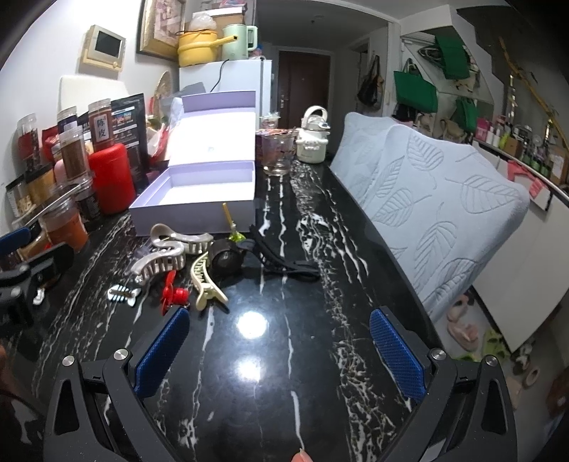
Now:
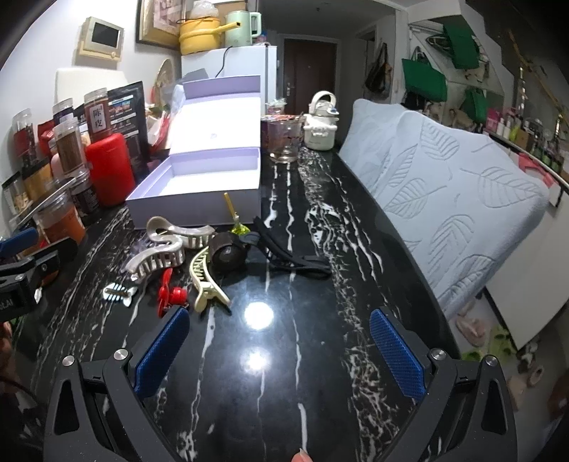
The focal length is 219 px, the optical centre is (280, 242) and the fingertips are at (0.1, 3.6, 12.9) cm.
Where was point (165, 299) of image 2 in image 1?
[169, 299]
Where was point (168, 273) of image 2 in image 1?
[172, 275]
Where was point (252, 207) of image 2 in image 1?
[248, 217]
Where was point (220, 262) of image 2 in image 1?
[218, 266]
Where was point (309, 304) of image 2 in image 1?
[300, 303]
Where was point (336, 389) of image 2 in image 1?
[326, 379]
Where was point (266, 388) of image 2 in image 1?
[261, 378]
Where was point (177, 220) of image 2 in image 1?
[178, 228]
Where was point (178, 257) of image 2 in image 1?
[180, 262]
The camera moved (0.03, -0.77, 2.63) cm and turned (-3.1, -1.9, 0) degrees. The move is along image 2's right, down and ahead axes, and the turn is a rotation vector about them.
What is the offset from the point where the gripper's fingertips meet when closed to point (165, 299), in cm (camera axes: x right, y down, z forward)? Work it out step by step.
Match in image 1: (169, 299)
Lens distortion: large, but it has little effect on this depth
With the camera's turn undone = (169, 299) rotated by (3.1, 1.9, 0) degrees = (179, 286)
Disparity in x = 179 - 165 = 14 px
Pixels from centre = 179 - 280 = -101 px
Depth = (focal length * move right - pixels from centre * move ahead) / disparity = (219 * 0.03 - (-101) * 2.63) / 14 = (6.57 - (-265.63)) / 14 = 272.2 / 14 = 19.4 cm
Right of the camera ≈ -11.5 cm
Down from the camera ≈ 5.8 cm
From the fingertips = (right, down, depth) - fingertips = (-11.5, 5.8, 19.4) - (0.1, 3.6, 12.9) = (-11.6, 2.2, 6.5) cm
Between the fingers? no
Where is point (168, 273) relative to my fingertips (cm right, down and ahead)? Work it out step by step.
Match in image 1: (172, 275)
Lens distortion: too large to triangulate
Depth ≈ 20.6 cm
Right of the camera ≈ -11.6 cm
Down from the camera ≈ 3.2 cm
From the fingertips = (right, down, depth) - fingertips = (-11.6, 3.2, 20.6) - (0.1, 3.6, 12.9) = (-11.7, -0.4, 7.7) cm
Between the fingers? no
